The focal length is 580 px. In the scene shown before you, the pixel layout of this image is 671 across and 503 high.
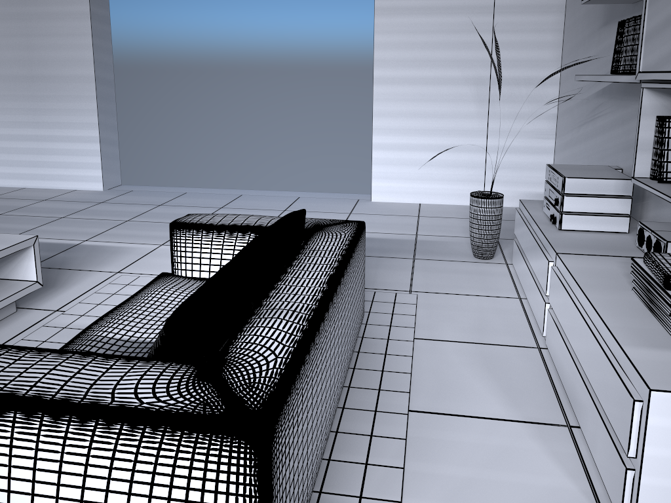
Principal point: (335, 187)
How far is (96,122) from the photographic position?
596 centimetres

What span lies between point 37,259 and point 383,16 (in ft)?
11.8

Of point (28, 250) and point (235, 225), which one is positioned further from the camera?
point (28, 250)

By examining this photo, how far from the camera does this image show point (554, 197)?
3016mm

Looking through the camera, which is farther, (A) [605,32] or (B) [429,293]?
(A) [605,32]

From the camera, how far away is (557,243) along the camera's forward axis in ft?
8.77

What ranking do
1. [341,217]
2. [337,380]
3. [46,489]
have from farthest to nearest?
[341,217], [337,380], [46,489]

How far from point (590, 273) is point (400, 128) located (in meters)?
3.33

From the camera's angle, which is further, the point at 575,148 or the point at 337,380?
the point at 575,148

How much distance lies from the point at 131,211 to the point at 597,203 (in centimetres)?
391

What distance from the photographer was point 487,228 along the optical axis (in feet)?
12.3

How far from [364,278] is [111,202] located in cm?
367

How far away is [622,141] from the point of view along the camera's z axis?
3.40 meters

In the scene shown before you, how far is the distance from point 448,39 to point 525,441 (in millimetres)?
3968

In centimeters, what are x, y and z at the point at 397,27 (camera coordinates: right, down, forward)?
(57, -147, 529)

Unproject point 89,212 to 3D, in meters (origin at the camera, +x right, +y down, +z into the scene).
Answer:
(-2.19, 0.22, 5.15)

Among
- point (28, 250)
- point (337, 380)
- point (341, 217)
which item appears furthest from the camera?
point (341, 217)

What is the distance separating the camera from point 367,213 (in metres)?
5.14

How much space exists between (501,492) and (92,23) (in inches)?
222

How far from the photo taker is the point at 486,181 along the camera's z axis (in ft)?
17.8

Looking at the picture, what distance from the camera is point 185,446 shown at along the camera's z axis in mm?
1147

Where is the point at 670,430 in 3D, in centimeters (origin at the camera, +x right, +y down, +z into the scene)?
(84, 61, 145)

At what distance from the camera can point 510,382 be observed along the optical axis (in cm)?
233
